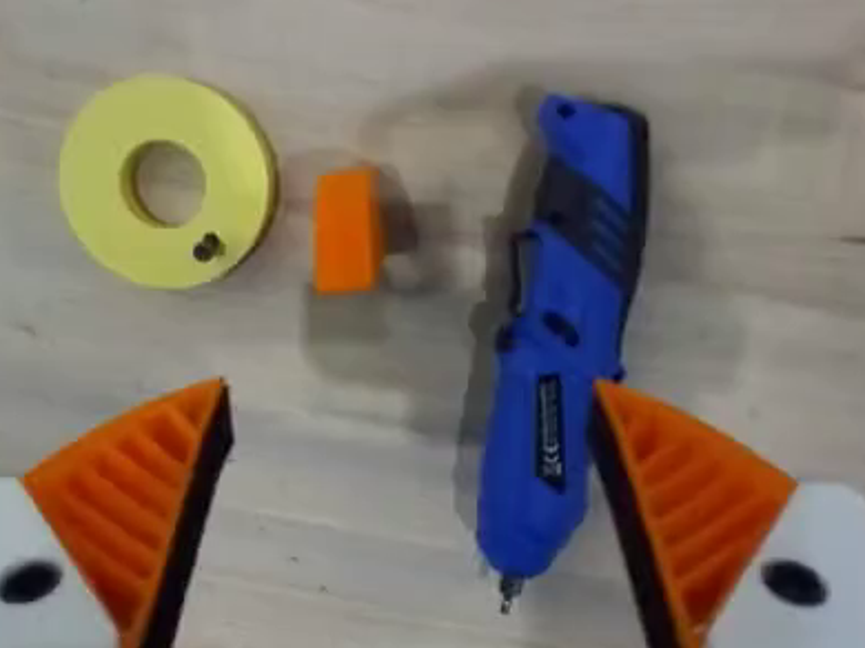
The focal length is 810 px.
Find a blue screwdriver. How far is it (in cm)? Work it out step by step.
Position in the image: (573, 254)
Edge pixels: (524, 583), (598, 105)
Span in pixels = sqrt((598 - 524)**2 + (583 - 105)**2) = 484 px
Physical span ~ 20.1 cm
Depth = focal length * physical span / span in pixels = 810 * 20.1 / 484 = 33.6 cm
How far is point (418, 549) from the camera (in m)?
0.40
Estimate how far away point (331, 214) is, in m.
0.29
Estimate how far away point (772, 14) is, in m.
0.33
